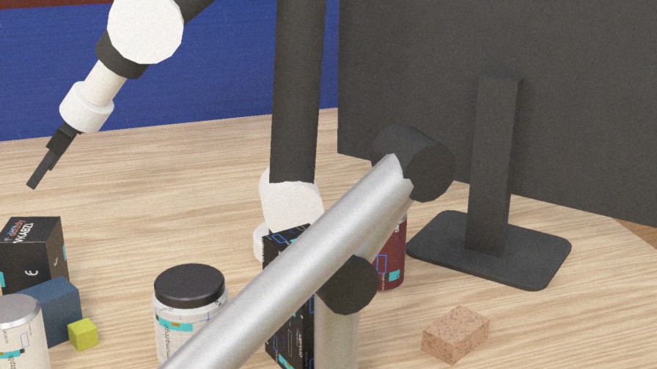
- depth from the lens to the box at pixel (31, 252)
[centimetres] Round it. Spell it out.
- One hundred two centimetres
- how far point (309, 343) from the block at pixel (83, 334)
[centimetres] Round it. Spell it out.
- Twenty-nine centimetres
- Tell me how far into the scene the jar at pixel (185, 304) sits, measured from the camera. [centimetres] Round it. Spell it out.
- Ninety-one centimetres
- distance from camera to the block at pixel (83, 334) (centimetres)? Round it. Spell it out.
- Ninety-nine centimetres
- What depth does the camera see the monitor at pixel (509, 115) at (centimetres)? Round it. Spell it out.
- One hundred eleven centimetres
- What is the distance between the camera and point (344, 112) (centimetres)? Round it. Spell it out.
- One hundred twenty-eight centimetres
